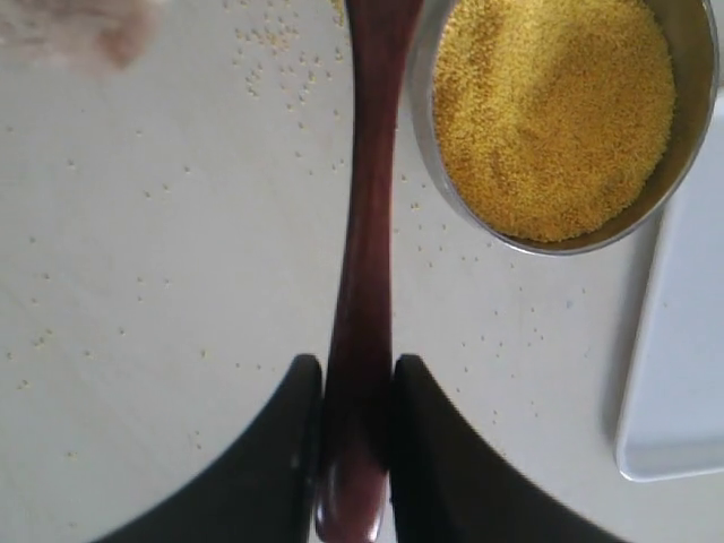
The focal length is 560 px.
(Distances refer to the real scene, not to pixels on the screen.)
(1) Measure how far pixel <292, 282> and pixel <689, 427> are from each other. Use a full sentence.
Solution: A string stretched from pixel <292, 282> to pixel <689, 427> would measure 12.3 inches.
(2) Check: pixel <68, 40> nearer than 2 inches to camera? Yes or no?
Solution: No.
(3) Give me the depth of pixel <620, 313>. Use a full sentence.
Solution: Measured from the camera, pixel <620, 313> is 14.2 inches away.
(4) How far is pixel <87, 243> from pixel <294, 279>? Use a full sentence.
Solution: distance from pixel <87, 243> to pixel <294, 279> is roughly 3.9 inches
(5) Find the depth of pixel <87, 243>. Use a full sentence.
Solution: Seen from the camera, pixel <87, 243> lies at a depth of 10.2 inches.
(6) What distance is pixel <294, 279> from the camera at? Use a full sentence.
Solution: Relative to the camera, pixel <294, 279> sits at a depth of 11.5 inches.
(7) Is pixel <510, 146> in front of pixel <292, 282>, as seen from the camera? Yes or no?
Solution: Yes.
